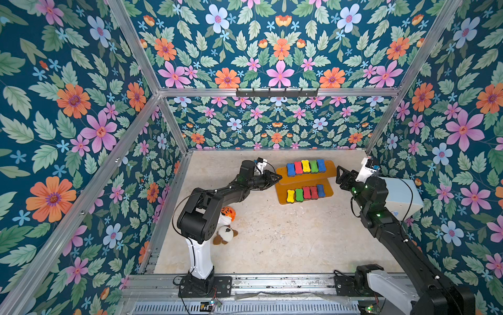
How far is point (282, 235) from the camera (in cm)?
88.7
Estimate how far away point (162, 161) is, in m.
1.038
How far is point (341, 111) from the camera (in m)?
1.062
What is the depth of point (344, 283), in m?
0.754
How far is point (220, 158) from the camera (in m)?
1.196
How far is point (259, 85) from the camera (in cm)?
94.5
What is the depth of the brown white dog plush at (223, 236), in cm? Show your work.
Real span: about 9.9 cm
Edge pixels: (215, 244), (231, 227)
Apparent span = sqrt((231 - 215)^2 + (244 - 227)^2) = 23 px
Focal length: about 190 px
Depth = focal length * real span / apparent span = 190 * 9.9 / 23 = 81.8 cm
